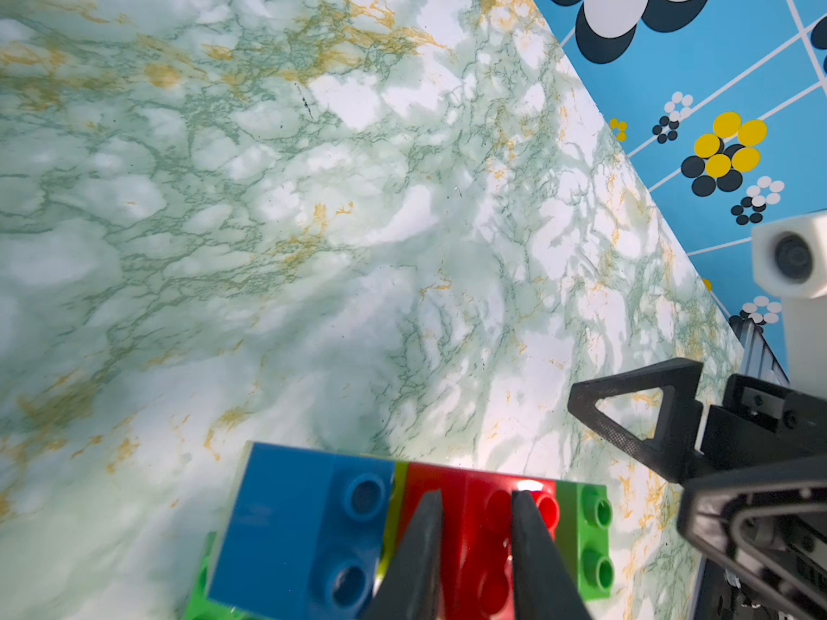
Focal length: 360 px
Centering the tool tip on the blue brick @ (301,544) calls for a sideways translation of 3.7 centimetres to the left.
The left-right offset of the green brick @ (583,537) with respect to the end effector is 3.8 centimetres to the right.
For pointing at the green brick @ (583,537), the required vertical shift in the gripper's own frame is down.
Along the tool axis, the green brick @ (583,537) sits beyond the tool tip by 1.2 centimetres.
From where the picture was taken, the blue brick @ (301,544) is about 8.1 centimetres away.
